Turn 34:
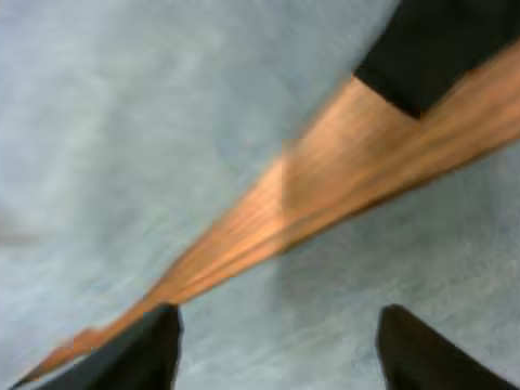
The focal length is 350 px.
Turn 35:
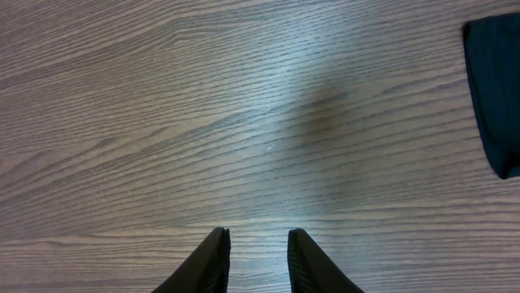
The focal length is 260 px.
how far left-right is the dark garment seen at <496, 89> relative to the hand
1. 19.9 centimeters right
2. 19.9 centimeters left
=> 1
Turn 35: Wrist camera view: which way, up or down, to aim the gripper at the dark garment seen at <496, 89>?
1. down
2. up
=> 2
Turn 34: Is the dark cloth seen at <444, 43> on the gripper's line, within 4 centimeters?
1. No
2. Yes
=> 1
